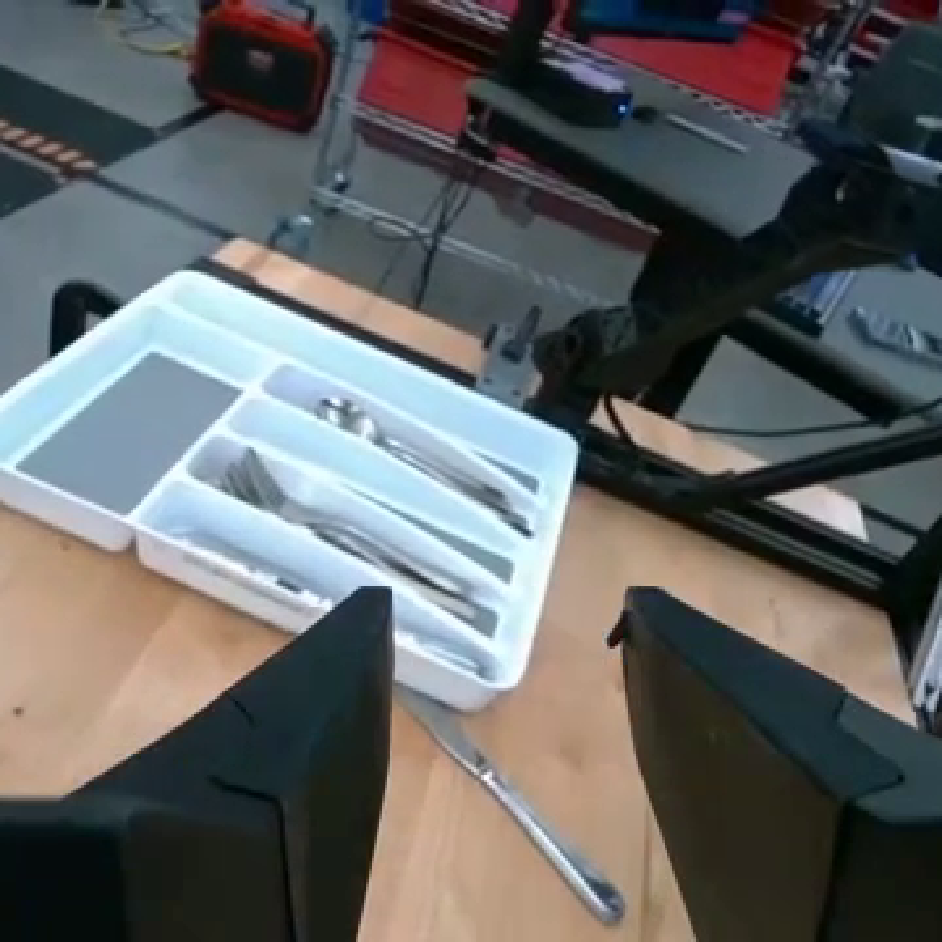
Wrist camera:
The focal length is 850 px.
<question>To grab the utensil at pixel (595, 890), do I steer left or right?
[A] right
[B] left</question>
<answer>[A] right</answer>
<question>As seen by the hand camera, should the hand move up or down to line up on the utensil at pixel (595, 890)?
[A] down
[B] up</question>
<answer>[A] down</answer>
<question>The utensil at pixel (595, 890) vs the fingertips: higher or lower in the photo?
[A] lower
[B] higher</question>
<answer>[A] lower</answer>
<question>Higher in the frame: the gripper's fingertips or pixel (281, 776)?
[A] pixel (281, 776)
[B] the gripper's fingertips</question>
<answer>[B] the gripper's fingertips</answer>
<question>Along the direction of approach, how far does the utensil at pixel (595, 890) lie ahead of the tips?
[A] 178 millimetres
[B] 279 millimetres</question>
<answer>[B] 279 millimetres</answer>
